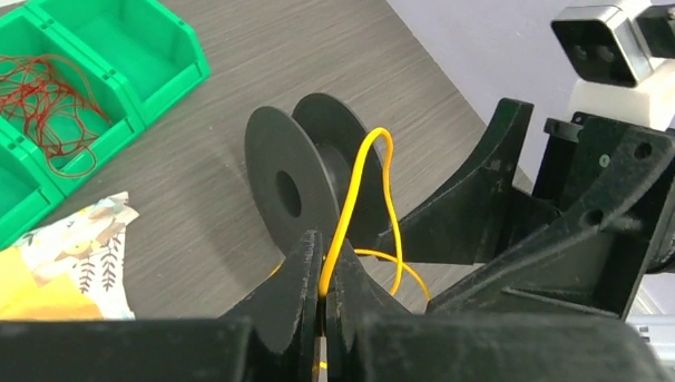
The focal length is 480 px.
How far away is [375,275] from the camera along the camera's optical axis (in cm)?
65.4

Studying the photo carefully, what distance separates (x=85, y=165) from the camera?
52.1 cm

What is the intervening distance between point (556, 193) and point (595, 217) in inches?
2.54

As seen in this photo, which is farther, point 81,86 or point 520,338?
point 81,86

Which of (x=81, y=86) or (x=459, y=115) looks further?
(x=459, y=115)

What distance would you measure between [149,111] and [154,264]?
182mm

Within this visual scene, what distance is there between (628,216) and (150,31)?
0.605 meters

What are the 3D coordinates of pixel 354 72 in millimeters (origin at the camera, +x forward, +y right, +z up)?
(775, 28, 190)

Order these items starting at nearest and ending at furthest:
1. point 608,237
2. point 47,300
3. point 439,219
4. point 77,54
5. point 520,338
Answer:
point 520,338
point 608,237
point 439,219
point 47,300
point 77,54

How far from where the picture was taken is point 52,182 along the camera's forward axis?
49.6cm

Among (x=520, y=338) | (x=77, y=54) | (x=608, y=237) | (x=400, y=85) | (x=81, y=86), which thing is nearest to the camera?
(x=520, y=338)

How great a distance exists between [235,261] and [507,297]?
433 millimetres

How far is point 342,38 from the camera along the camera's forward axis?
79.3 cm

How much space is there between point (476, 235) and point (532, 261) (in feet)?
0.279

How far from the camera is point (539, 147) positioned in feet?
2.638

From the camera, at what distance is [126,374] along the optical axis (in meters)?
0.032

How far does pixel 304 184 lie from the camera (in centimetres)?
48.9

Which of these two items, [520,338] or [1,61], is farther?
[1,61]

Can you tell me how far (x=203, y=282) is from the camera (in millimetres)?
565

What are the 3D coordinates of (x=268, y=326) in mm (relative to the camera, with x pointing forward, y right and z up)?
(77, -11, -22)

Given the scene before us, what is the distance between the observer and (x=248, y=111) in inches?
26.52

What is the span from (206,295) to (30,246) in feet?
0.621

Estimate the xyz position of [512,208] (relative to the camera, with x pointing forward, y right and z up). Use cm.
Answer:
(28.1, 10.2, -1.0)
